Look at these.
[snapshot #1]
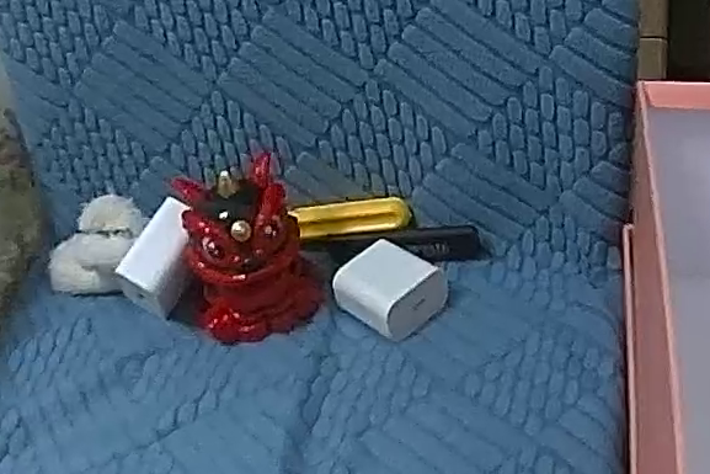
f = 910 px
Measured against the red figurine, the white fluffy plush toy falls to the left in the image.
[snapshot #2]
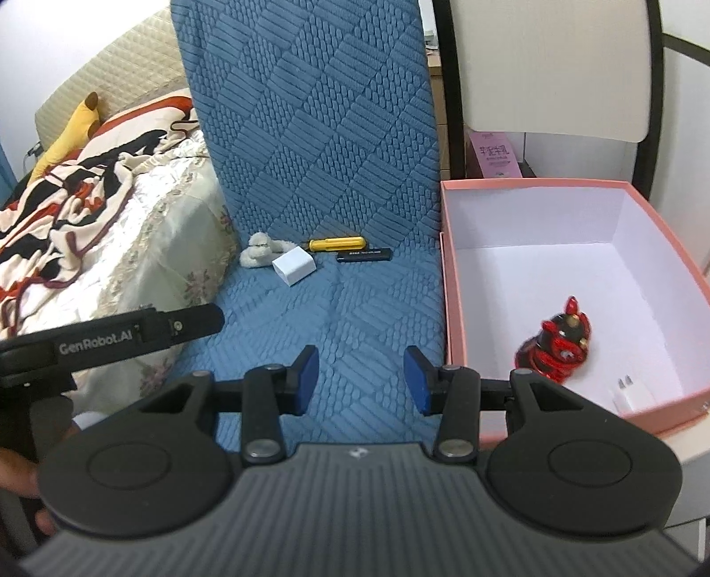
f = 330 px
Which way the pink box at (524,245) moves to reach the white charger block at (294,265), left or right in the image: left.
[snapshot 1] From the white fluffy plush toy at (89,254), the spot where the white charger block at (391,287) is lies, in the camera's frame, 6.5 inches right, 0.9 inches down and 1.2 inches back.
